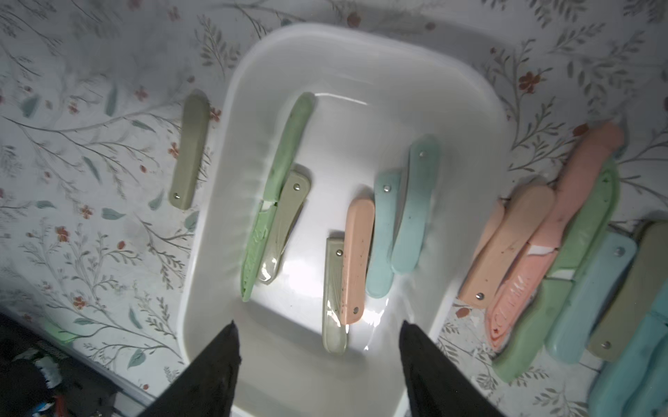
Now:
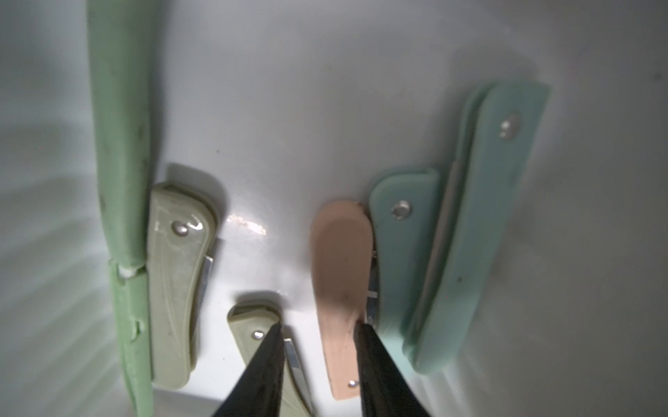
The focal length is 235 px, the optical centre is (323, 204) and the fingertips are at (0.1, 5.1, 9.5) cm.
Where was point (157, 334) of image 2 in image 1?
[270, 240]
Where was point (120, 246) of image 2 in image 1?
[272, 191]
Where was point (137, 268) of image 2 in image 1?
[274, 202]
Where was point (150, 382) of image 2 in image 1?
[256, 273]
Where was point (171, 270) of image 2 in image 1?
[287, 206]
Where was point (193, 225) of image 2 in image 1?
[302, 186]
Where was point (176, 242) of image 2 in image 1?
[293, 193]
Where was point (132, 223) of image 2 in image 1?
[280, 181]
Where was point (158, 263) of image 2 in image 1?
[282, 202]
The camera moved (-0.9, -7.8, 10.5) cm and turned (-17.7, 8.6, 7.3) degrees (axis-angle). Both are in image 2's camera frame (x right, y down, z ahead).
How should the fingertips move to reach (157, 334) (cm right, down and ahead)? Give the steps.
In image 1: (270, 240)
Lens distortion: small
Without the rotation = (270, 240) rotated by (17.7, -8.6, -7.3) degrees = (232, 176)
Disparity in y = 176 - 334 = -158 px
Pixels from centre = 176 - 204 = -28 px
Depth = (focal length * move down - pixels from centre * move ahead) / disparity = (235 * (-7.8) - (-28) * 10.5) / (-158) = (-1833 - (-294)) / (-158) = -1539 / (-158) = 9.7 cm
Right of the camera ~ -6.9 cm
Down from the camera ~ 5.1 cm
Offset = (right, down, depth) - fingertips = (-6.9, 5.1, 9.7) - (0.1, 5.1, 9.5) = (-7.0, 0.0, 0.2) cm
Is that point where the fingertips would close? no
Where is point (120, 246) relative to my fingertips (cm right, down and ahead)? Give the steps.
In image 1: (272, 191)
Lens distortion: small
Without the rotation = (272, 191) rotated by (17.7, -8.6, -7.3) degrees = (222, 122)
Disparity in y = 122 - 246 = -124 px
Pixels from centre = 122 - 204 = -82 px
Depth = (focal length * move down - pixels from centre * move ahead) / disparity = (235 * (-7.8) - (-82) * 10.5) / (-124) = (-1833 - (-861)) / (-124) = -972 / (-124) = 7.8 cm
Right of the camera = (x - centre x) * depth / focal length = (120 - 323) * 7.8 / 235 = -6.7 cm
Down from the camera = (y - centre y) * depth / focal length = (246 - 204) * 7.8 / 235 = 1.4 cm
Offset = (right, down, depth) - fingertips = (-6.7, 1.4, 7.8) - (0.1, 5.1, 9.5) = (-6.8, -3.7, -1.7) cm
Is that point where the fingertips would close? no
